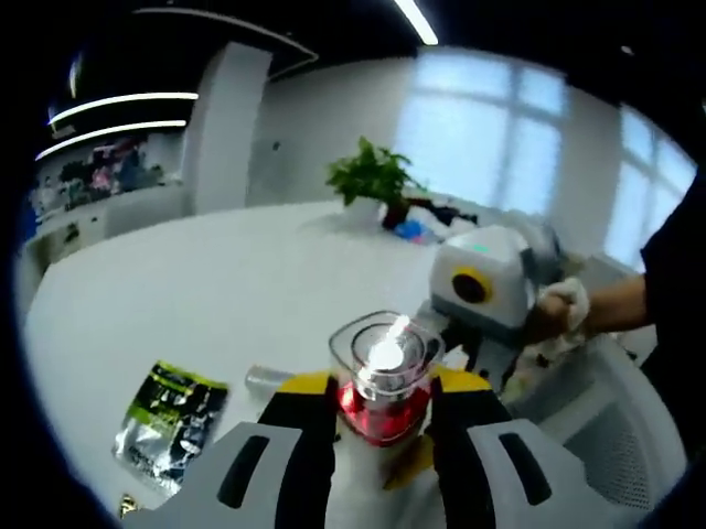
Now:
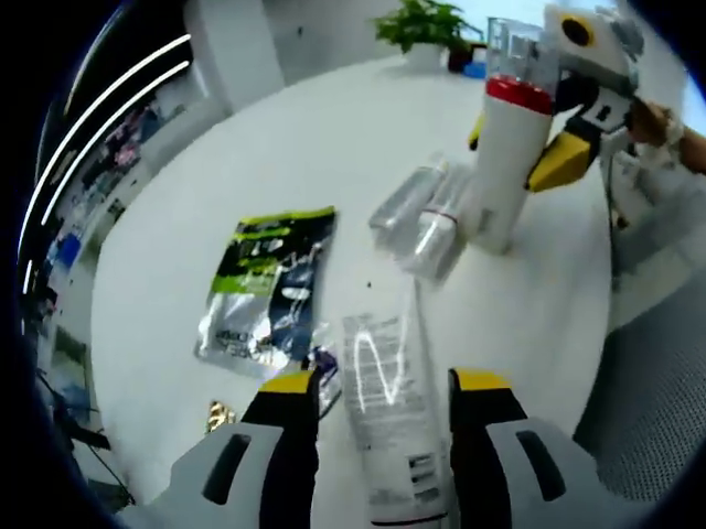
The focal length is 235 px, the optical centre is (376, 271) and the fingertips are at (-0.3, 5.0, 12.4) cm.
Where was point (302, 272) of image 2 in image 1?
[196, 433]
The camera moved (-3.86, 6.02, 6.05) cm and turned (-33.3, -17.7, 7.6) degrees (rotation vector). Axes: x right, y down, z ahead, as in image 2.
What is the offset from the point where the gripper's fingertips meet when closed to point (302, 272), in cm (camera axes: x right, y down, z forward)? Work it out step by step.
Match in image 1: (196, 433)
Lens distortion: too large to triangulate
Depth ≈ 17.9 cm
Right of the camera ≈ -5.8 cm
Down from the camera ≈ 0.1 cm
From the fingertips = (right, down, depth) − fingertips = (-5.8, 0.1, 17.9) − (-0.3, 5.0, 12.4) = (-5.5, -4.9, 5.5) cm
If I closed now, would that point be between the fingertips? no
